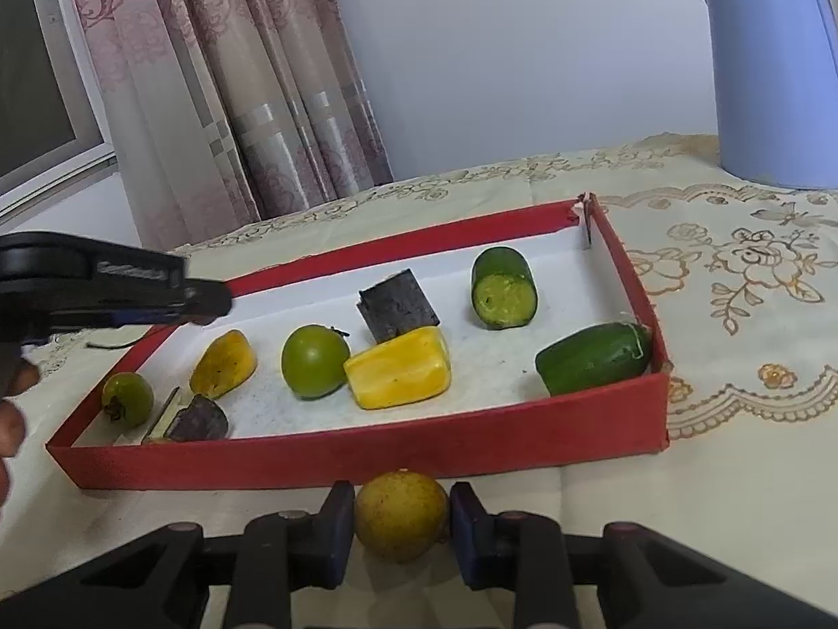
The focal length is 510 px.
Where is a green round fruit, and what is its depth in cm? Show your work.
Position in the image: (315, 361)
Edges: (308, 400), (320, 325)
Span in the image = sqrt((320 - 308)**2 + (400 - 325)**2) = 76 px
Physical span ~ 3.8 cm
Distance from the camera = focal length * physical span / span in the image = 510 * 3.8 / 76 = 25.5 cm
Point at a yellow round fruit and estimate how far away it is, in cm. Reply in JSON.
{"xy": [401, 515], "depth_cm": 13.1}
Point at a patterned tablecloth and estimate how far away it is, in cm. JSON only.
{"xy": [755, 483], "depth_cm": 13.8}
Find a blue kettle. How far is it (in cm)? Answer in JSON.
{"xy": [782, 70], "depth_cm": 28.1}
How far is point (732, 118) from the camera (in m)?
0.355
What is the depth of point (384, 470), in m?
0.186
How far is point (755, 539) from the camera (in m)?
0.121
